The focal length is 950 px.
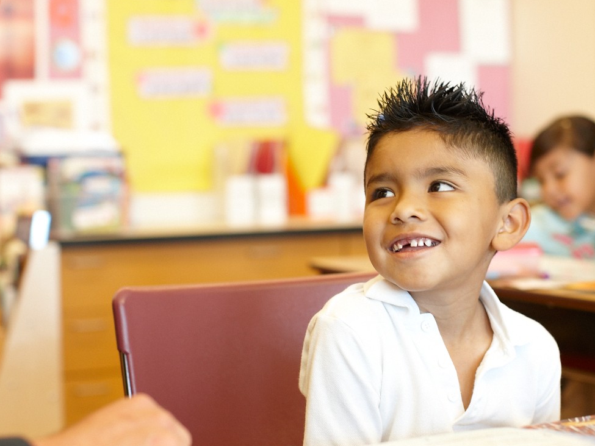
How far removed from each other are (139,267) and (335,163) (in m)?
1.03

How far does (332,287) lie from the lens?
140 centimetres

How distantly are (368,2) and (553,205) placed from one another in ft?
5.35

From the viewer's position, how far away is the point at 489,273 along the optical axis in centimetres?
208

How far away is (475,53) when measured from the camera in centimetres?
424

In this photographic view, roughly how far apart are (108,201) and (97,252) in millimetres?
224

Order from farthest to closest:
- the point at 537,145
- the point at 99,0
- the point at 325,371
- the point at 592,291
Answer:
the point at 99,0 > the point at 537,145 > the point at 592,291 > the point at 325,371

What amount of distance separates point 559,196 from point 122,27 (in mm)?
1884

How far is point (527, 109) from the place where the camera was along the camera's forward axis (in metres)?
4.21

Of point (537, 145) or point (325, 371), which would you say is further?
point (537, 145)

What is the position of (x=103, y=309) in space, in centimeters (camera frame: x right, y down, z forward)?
(-65, 29, 323)

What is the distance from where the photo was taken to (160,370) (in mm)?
1279

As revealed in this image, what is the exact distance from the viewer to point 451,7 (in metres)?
4.20

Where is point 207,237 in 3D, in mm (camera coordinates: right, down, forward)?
(-315, 51, 3373)

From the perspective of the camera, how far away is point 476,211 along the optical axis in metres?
1.20

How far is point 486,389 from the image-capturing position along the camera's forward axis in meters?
1.15

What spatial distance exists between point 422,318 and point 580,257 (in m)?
1.69

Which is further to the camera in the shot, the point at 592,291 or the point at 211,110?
the point at 211,110

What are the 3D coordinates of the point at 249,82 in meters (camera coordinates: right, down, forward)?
(-0.20, -0.58, 3.91)

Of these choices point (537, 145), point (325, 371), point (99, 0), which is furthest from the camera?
point (99, 0)

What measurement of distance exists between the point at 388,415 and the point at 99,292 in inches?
88.7

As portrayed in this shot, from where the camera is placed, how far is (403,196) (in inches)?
46.7

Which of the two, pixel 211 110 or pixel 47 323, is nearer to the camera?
pixel 47 323
